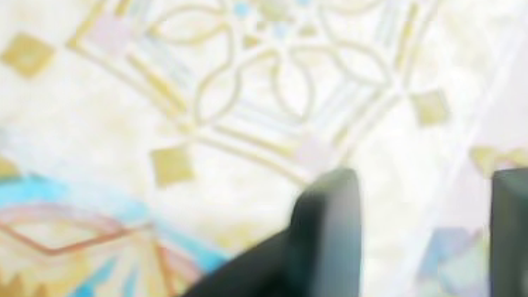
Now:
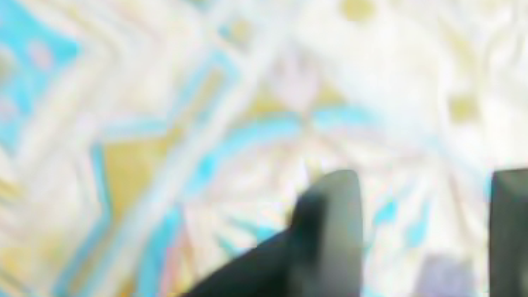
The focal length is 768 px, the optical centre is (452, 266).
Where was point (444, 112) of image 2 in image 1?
[146, 173]
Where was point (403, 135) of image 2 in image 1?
[94, 206]
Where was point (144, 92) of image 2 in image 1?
out of view
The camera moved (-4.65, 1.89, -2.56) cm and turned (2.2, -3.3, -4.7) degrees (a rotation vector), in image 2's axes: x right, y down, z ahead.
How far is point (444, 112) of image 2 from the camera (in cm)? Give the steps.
Same point in image 1: (146, 173)
Lens distortion: small
Without the rotation = (146, 173) rotated by (-2.2, 3.3, 4.7) degrees = (205, 182)
Parallax in x = 205 - 444 = -239 px
Pixels from centre = 205 - 452 = -247 px
Depth = (focal length × move right - pixels from centre × move ahead) / parallax = (768 × (-4.65) - (-247) × (-2.56)) / (-239) = (-3571.2 - 632.32) / (-239) = -4203.52 / (-239) = 17.6 cm
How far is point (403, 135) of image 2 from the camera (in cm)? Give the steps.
Same point in image 1: (94, 206)
Lens distortion: small
Without the rotation = (94, 206) rotated by (-2.2, 3.3, 4.7) degrees = (152, 210)
Parallax in x = 152 - 403 = -251 px
Pixels from centre = 152 - 452 = -300 px
Depth = (focal length × move right - pixels from centre × move ahead) / parallax = (768 × (-4.65) - (-300) × (-2.56)) / (-251) = (-3571.2 - 768) / (-251) = -4339.2 / (-251) = 17.3 cm
